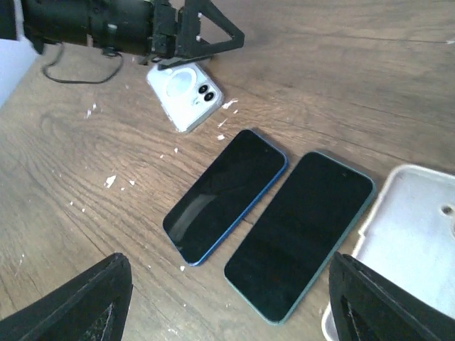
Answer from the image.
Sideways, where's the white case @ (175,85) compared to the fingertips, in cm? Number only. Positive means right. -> -7.5
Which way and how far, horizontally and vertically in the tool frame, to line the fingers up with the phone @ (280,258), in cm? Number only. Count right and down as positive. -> (+4.4, +10.0)
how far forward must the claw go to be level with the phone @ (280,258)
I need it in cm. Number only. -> 11.4
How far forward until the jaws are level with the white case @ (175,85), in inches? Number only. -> 12.7
